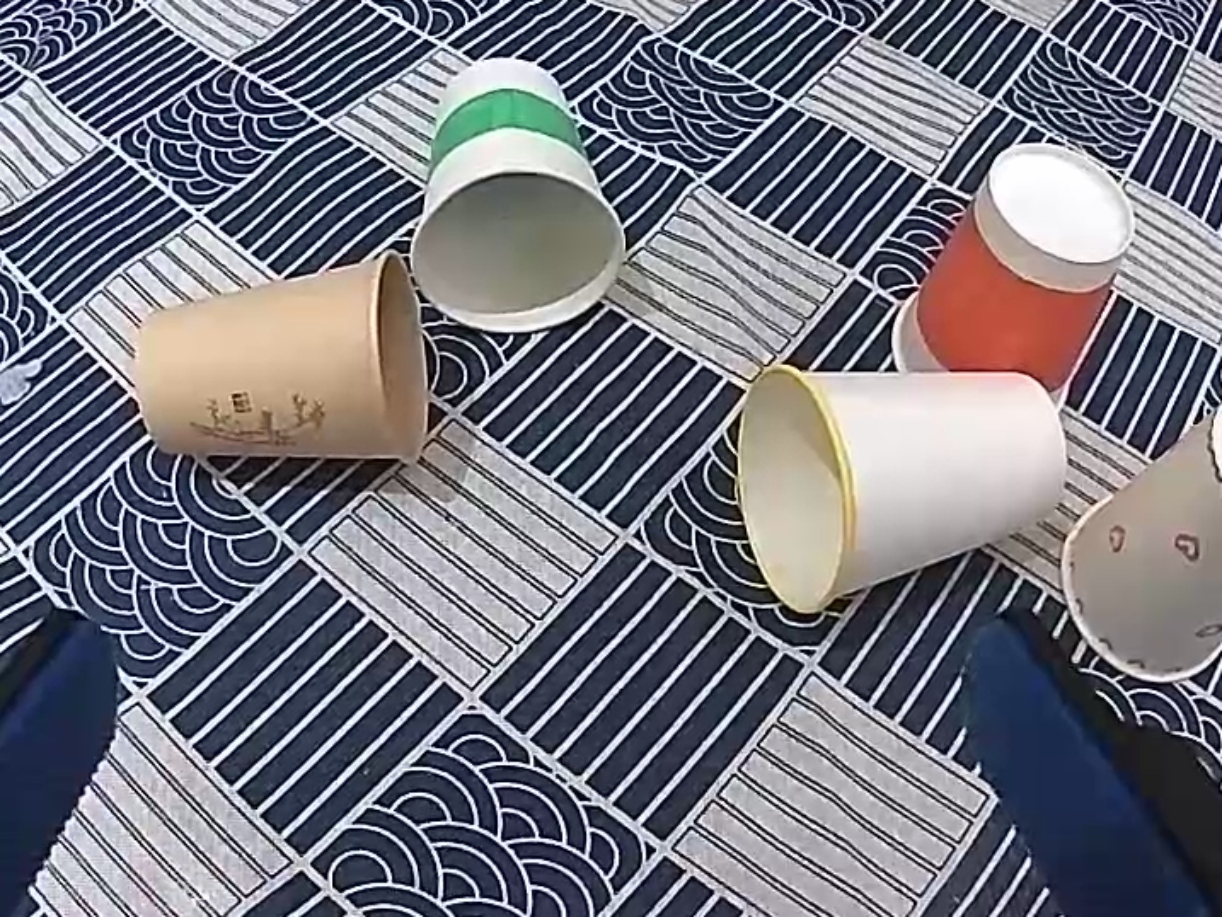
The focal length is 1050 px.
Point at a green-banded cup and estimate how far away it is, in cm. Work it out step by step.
Position in the image: (513, 207)
Opposite edges: (502, 333), (550, 77)
Apparent span = √((550 − 502)² + (333 − 77)²) = 260 px
True span ≈ 9.7 cm
Depth = focal length × true span ÷ apparent span = 1050 × 9.7 ÷ 260 = 39.2 cm
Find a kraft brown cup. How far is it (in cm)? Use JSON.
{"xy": [283, 369], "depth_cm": 30.9}
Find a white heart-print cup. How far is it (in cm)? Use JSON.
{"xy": [1204, 530], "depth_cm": 25.0}
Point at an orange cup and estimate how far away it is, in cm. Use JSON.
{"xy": [1025, 275], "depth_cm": 30.1}
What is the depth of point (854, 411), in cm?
27.9
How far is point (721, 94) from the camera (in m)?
0.462
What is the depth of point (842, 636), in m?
0.311
